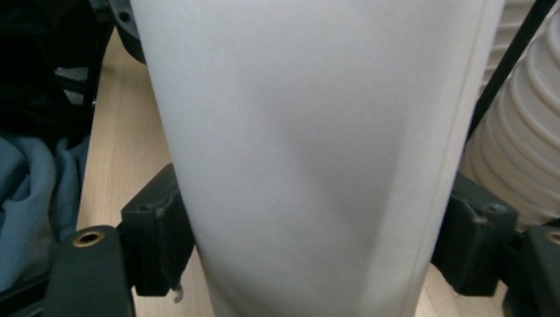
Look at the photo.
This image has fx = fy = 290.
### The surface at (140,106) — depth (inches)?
11.4 inches

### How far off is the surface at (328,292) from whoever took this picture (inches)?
2.5 inches

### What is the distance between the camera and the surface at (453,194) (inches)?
2.9 inches

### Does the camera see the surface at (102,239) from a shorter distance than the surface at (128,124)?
Yep

